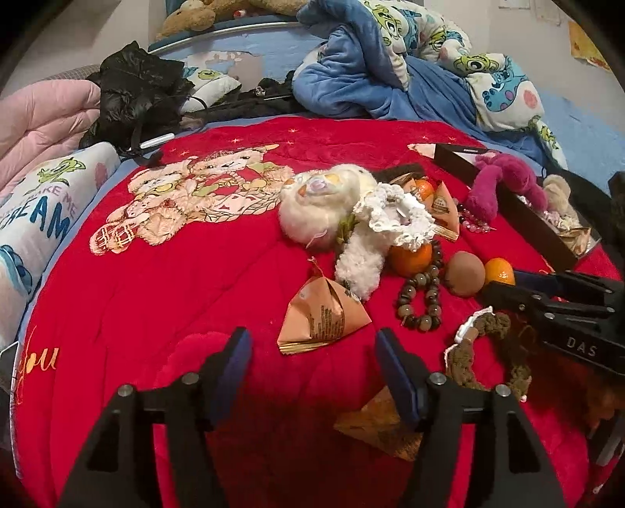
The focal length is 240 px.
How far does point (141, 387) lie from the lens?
0.351 ft

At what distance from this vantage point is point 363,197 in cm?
17.3

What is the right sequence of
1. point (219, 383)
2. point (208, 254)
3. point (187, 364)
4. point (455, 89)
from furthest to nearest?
1. point (455, 89)
2. point (208, 254)
3. point (187, 364)
4. point (219, 383)

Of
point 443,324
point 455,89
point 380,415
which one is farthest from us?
point 455,89

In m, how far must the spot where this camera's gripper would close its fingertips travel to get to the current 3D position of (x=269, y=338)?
0.029

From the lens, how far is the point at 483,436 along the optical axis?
0.051 meters

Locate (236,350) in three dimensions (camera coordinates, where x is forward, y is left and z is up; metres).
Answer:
(0.097, 0.033, -0.036)

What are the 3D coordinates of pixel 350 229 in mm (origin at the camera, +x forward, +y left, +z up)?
(172, -28, 27)

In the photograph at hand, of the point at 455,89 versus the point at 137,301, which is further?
the point at 455,89

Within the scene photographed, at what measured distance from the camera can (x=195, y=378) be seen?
72mm

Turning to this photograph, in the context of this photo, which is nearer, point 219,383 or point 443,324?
point 219,383

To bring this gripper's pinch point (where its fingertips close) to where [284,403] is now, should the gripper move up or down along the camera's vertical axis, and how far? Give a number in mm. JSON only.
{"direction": "down", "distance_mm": 37}

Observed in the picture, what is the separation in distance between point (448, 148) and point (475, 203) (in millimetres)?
214

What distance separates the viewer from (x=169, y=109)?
58.7 centimetres

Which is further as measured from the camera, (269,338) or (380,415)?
(269,338)

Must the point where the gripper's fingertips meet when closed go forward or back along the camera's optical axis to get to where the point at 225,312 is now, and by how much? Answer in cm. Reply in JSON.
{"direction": "forward", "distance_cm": 2.2}

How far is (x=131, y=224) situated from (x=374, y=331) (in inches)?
11.42

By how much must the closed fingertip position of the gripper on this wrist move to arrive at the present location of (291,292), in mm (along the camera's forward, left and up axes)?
(35, 15, 17)

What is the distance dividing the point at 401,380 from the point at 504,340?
10.6 centimetres

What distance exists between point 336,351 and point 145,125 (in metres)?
0.866

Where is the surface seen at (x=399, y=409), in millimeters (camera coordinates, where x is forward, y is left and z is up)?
(76, -33, -54)

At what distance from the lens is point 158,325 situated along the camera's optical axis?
0.459 ft

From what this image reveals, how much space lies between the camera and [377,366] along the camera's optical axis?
0.127m

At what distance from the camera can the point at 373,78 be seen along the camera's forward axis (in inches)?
24.79

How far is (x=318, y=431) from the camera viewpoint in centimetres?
10.1

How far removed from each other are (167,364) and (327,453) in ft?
0.352
